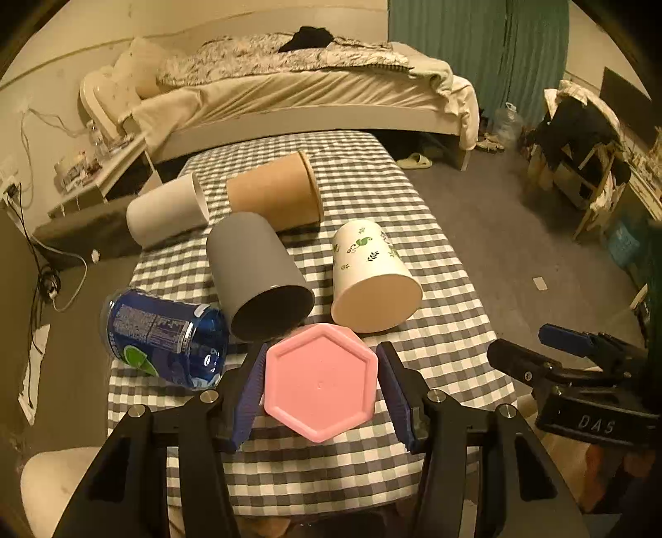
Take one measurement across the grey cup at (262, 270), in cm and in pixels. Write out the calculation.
True size ≈ 6.4 cm
Edge pixels: (218, 298), (289, 255)
Apparent size = √((289 - 218)² + (298 - 255)²) = 83 px
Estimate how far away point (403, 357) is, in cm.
19.8
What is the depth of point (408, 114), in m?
1.028
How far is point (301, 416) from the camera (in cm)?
8.4
